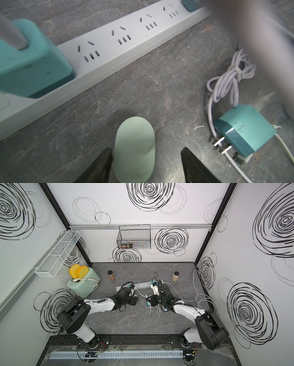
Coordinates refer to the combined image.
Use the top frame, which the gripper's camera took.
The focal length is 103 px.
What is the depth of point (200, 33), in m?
0.188
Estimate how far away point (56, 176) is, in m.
0.105
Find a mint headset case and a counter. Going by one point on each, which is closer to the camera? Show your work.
Mint headset case: at (134, 147), depth ≈ 9.7 cm
Counter: at (159, 88), depth ≈ 14.7 cm
Comparison: 9.7 < 14.7
Answer: mint headset case
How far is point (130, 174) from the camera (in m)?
0.092
